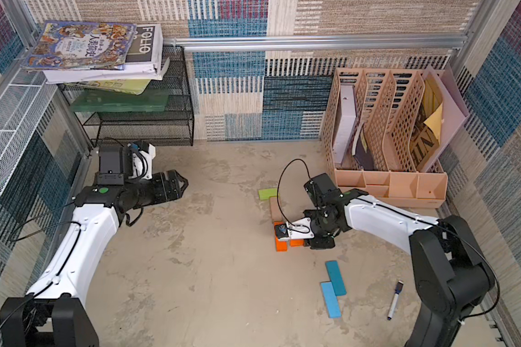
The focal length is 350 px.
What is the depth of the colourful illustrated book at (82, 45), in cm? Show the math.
Real span ≈ 23.7 cm
Edge pixels: (32, 44), (131, 46)
Span in pixels = √((131 − 32)² + (46 − 44)²) = 99 px
Distance from the camera = focal length × real span ÷ span in pixels = 350 × 23.7 ÷ 99 = 83.8 cm
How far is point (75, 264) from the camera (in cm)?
47.7
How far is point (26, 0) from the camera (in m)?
0.868
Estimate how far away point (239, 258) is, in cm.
95.7
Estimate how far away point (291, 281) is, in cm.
91.3
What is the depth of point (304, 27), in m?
0.945
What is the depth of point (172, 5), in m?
0.886
